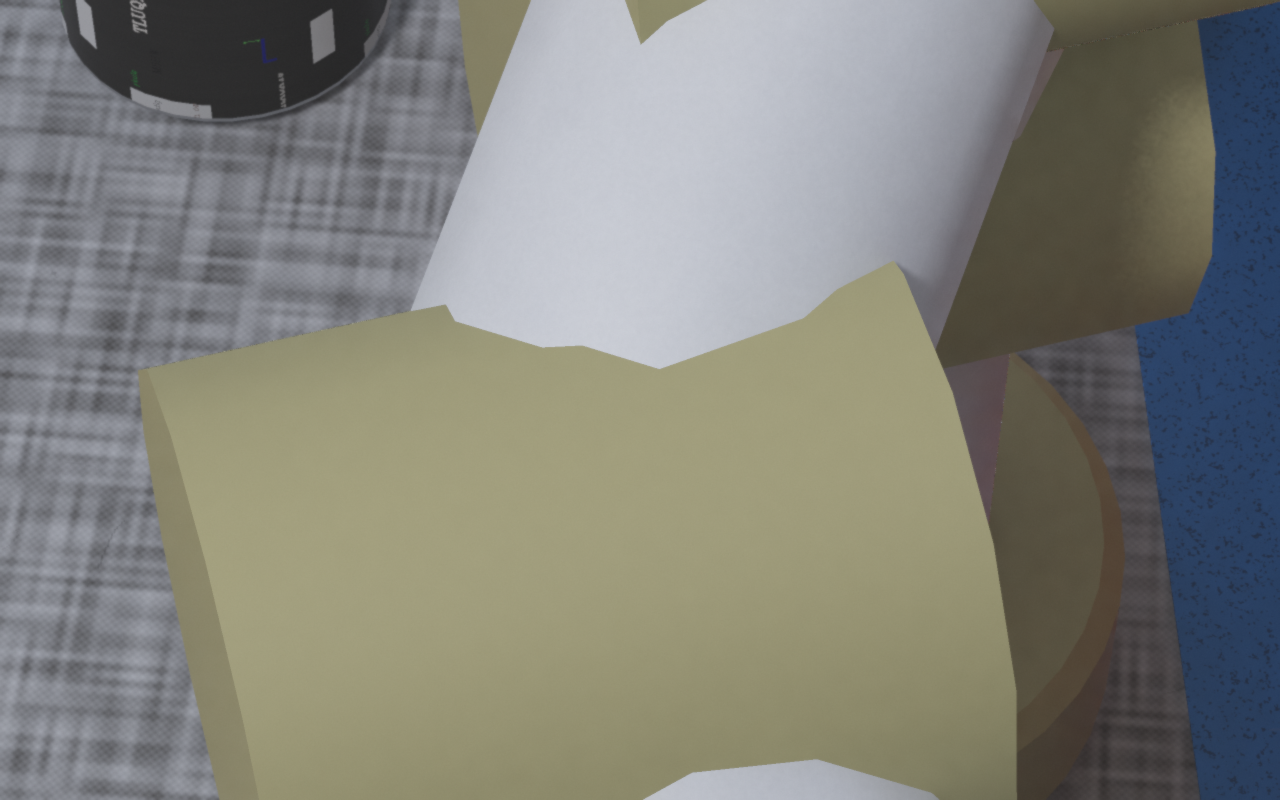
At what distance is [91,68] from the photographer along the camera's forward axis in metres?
0.86

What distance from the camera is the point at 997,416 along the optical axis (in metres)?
0.71

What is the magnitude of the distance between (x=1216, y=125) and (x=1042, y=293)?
221mm

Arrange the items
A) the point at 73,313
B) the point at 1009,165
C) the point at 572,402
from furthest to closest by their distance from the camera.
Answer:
1. the point at 73,313
2. the point at 1009,165
3. the point at 572,402

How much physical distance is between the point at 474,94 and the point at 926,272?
154 millimetres

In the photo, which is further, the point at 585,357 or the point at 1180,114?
the point at 1180,114

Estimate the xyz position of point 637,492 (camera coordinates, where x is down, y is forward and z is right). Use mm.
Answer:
(11, 532, 0)

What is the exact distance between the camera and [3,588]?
79.3 centimetres

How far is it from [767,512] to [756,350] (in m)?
0.02

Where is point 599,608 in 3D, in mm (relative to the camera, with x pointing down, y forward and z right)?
(25, 528, -5)

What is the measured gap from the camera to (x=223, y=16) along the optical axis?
32.67 inches

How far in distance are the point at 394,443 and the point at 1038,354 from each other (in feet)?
1.02

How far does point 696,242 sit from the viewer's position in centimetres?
54.4

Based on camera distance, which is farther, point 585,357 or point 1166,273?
point 1166,273

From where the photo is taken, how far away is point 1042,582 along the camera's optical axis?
2.469ft

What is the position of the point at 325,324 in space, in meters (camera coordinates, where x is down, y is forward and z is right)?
(-0.014, 0.830, -0.060)

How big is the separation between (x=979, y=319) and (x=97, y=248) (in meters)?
0.24

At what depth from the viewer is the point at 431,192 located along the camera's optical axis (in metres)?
0.85

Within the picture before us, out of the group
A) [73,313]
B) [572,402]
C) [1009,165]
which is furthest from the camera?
[73,313]

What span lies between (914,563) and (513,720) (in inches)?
2.08

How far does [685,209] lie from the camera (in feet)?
1.79

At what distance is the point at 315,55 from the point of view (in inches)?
33.39

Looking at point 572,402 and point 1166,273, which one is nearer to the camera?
point 572,402
